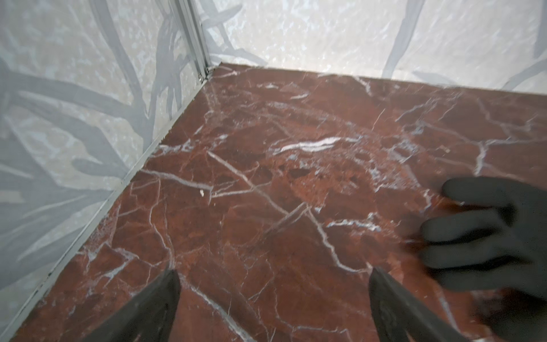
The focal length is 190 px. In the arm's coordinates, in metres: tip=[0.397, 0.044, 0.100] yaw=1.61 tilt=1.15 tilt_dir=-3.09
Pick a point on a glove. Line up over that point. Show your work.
Glove: pixel (488, 237)
Spot straight below the gripper: (275, 302)
Error right in the image ≈ 0.182 m
Error up in the image ≈ 0.040 m
Image right, in the arm's axes = (cos(yaw), sin(yaw)) = (cos(1.61), sin(1.61)) = (-0.039, 0.999)
Image up, in the arm's axes = (-sin(yaw), cos(yaw)) = (-0.999, -0.039)
Move = error right · image right + error up · image up = 0.182 · (-0.039, 0.999) + 0.040 · (-0.999, -0.039) = (-0.047, 0.180) m
Goal = tip + move = (0.397, 0.044) + (-0.047, 0.180) = (0.350, 0.224) m
Length of the move = √((-0.047)² + 0.180²) = 0.186 m
Already lined up (within 0.02 m)? 0.186 ≥ 0.02, so no
